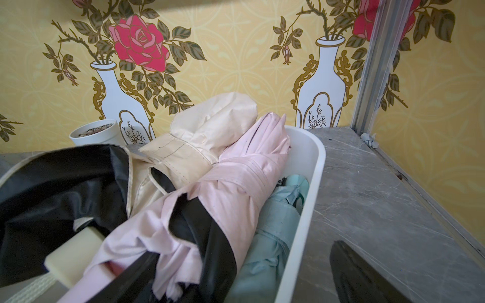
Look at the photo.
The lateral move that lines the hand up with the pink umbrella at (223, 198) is 1.6 cm left.
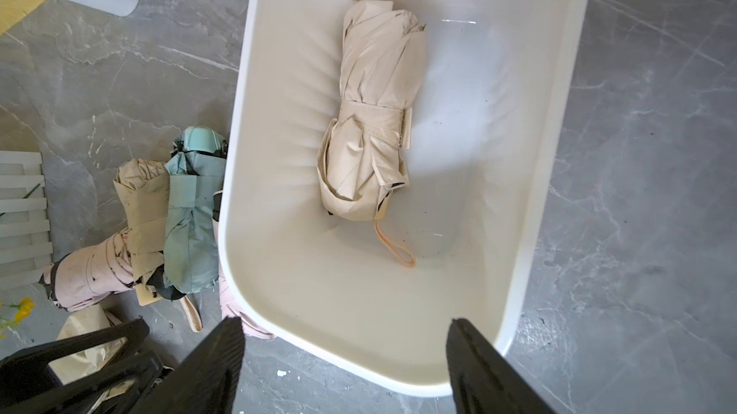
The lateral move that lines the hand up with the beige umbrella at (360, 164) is 1.7 cm right.
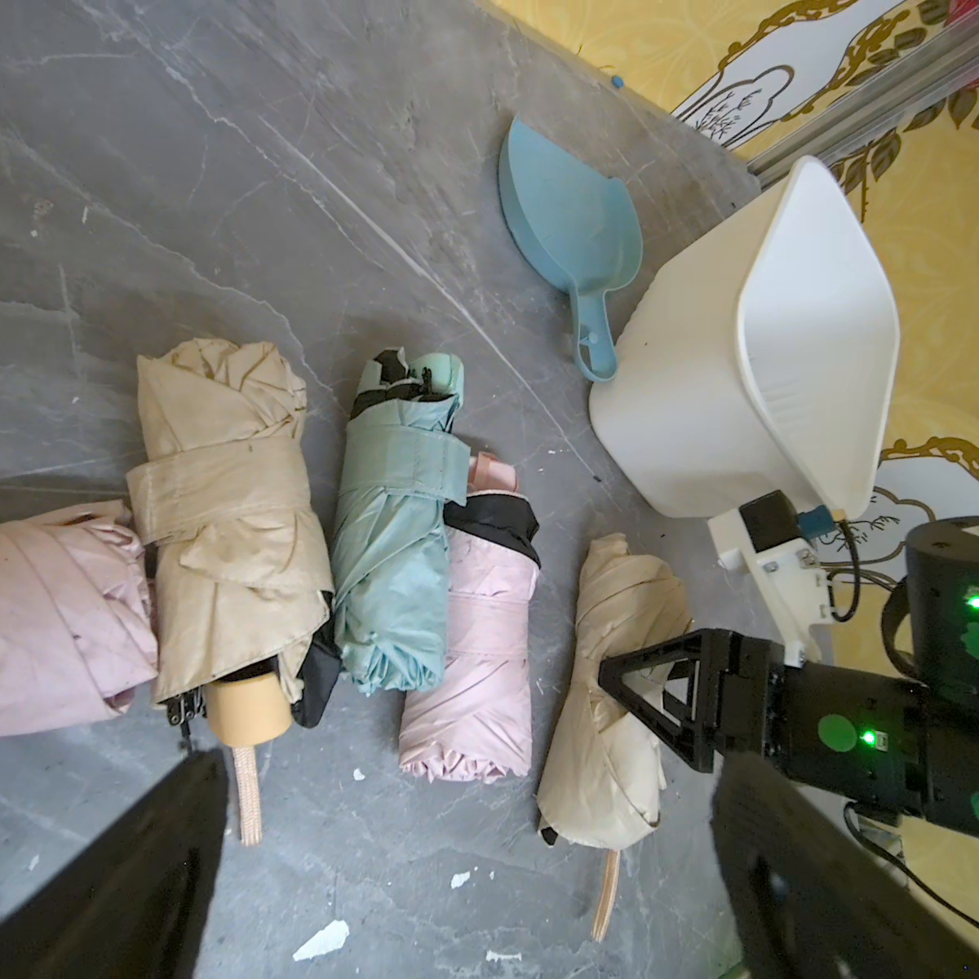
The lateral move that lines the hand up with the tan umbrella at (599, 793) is 7.7 cm right.
